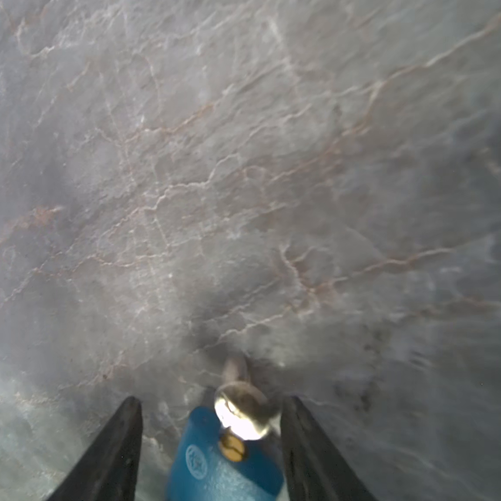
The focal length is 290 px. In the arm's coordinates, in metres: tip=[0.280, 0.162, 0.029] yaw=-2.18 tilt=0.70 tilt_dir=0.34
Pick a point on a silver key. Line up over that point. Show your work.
Silver key: at (241, 417)
Going straight down, the gripper lands at: (227, 394)
Gap right in the image ≈ 0.006 m
Gap up in the image ≈ -0.005 m
Image right, in the arm's axes = (cos(yaw), sin(yaw)) = (cos(-2.18), sin(-2.18)) = (-0.572, -0.820)
Image up, in the arm's axes = (-sin(yaw), cos(yaw)) = (0.820, -0.572)
Move = gap right · image right + gap up · image up = 0.006 · (-0.572, -0.820) + (-0.005) · (0.820, -0.572) = (-0.008, -0.002) m
Goal = tip + move = (0.280, 0.162) + (-0.008, -0.002) = (0.272, 0.160) m
Distance to move = √((-0.008)² + (-0.002)²) = 0.008 m
Lined up before moving (within 0.02 m)? 0.008 < 0.02, so yes
